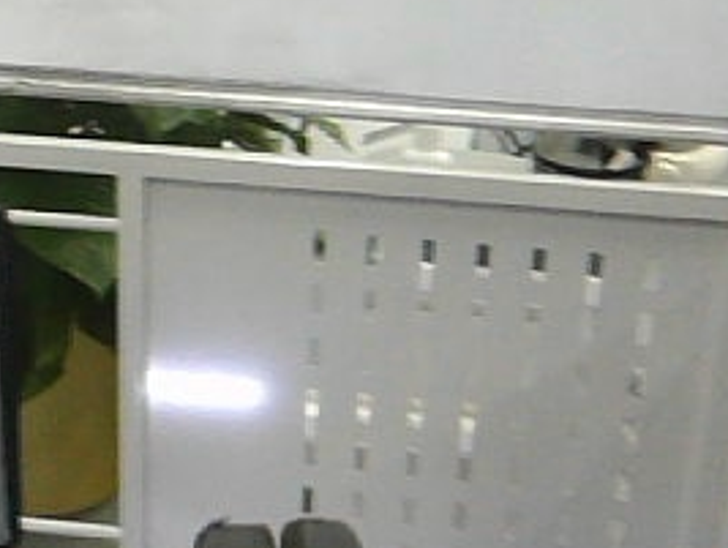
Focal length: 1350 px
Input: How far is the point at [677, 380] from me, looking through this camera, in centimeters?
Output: ~98.8 centimeters
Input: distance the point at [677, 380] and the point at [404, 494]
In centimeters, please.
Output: ~22.1 centimeters
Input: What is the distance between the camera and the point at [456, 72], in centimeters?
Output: ~92.4 centimeters
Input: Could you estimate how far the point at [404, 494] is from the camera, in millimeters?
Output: ~1039 millimeters
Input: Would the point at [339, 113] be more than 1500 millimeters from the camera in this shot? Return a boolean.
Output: false
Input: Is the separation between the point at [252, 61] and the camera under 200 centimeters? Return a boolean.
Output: true
